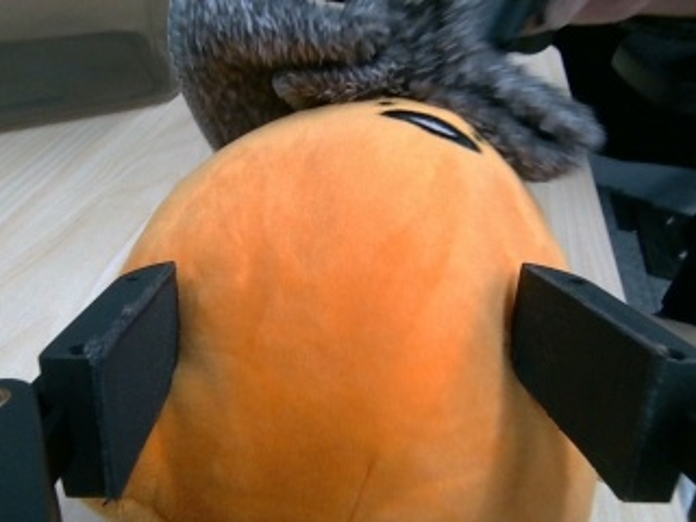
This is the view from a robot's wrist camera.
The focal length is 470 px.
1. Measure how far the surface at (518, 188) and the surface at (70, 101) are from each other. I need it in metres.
approx 0.281 m
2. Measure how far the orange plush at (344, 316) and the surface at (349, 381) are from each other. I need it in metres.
approx 0.012 m
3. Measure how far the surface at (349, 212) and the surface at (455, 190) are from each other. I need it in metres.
approx 0.022 m
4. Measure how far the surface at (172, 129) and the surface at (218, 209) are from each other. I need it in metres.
approx 0.208 m
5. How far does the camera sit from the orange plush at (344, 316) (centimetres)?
Maybe 8.8 cm.
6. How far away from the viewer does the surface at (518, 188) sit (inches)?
4.3 in.
